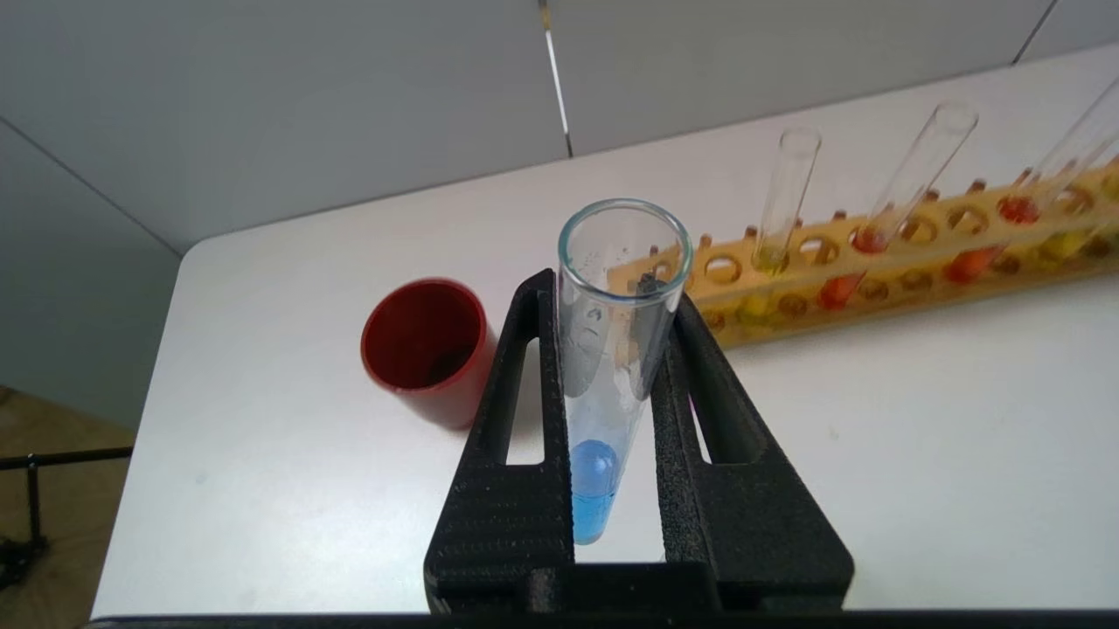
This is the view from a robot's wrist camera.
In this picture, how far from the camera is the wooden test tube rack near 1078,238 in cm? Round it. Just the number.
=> 37
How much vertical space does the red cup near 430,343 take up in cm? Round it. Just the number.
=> 9
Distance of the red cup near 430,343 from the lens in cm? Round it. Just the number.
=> 42
